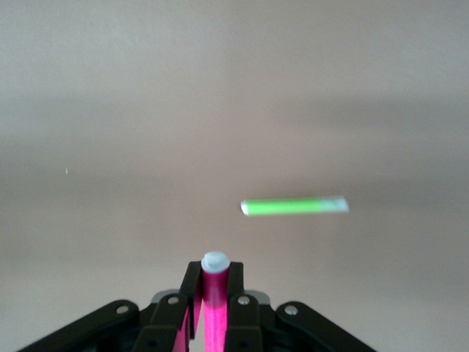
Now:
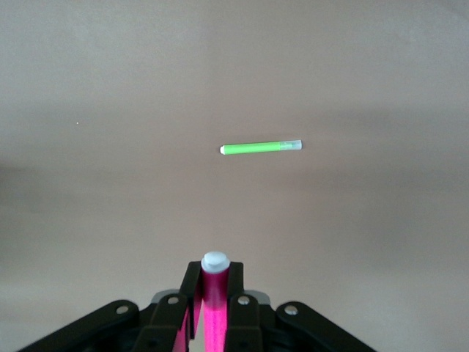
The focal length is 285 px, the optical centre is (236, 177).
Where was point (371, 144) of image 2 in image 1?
[434, 201]
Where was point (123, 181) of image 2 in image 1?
[120, 237]
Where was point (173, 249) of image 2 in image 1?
hidden
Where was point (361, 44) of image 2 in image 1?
[431, 77]
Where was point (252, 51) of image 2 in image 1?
[285, 86]
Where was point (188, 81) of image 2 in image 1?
[202, 121]
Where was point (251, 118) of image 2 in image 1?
[281, 168]
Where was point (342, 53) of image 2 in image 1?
[404, 89]
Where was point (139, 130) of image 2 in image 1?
[140, 178]
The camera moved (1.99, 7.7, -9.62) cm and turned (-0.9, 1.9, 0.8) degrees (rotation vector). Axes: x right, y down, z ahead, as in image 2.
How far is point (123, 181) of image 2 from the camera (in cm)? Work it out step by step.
In image 1: (120, 237)
Lens distortion: small
Corrected for the turn = (120, 237) rotated by (0.9, -1.9, -0.8) degrees = (110, 235)
Parallax in y = 235 − 181 = 54 px
Pixels from centre = 235 − 177 = 58 px
Depth = (focal length × move down − pixels from centre × move ahead) ÷ parallax = (285 × 7.7 − 58 × (-9.62)) ÷ 54 = (2194.5 − (-557.96)) ÷ 54 = 2752.46 ÷ 54 = 51.0 cm
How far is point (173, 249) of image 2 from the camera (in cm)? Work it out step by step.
In image 1: hidden, so can't triangulate
Depth ≈ 55.9 cm
